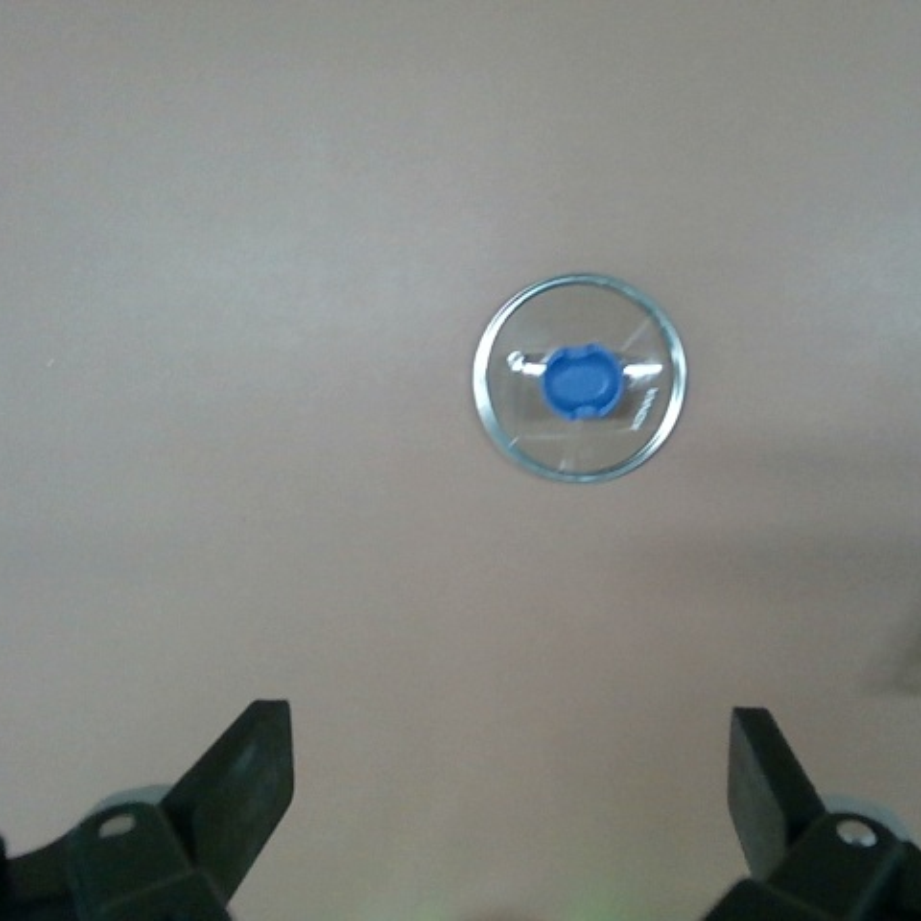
- How far do I shift left or right to line up with the lid?
- Just about 26 mm right.
- Along the approach direction, how far is the lid past the fingertips?
- Looks like 410 mm.
